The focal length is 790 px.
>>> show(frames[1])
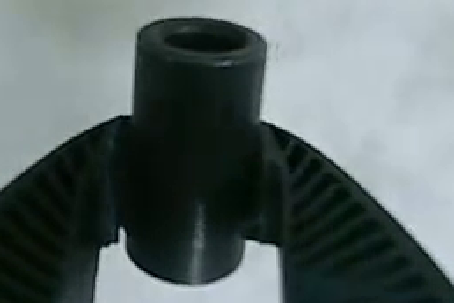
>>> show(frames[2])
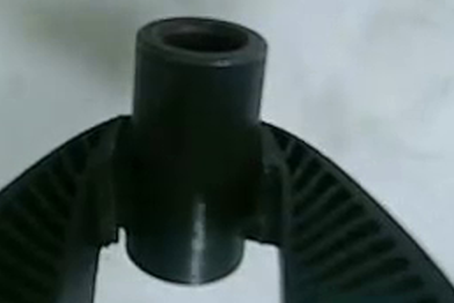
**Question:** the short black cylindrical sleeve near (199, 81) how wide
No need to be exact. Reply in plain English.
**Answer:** A grasp on the short black cylindrical sleeve near (199, 81) requires a jaw opening of about 20 mm.

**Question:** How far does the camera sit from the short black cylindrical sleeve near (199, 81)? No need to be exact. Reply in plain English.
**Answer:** The short black cylindrical sleeve near (199, 81) sits 112 mm from the camera.

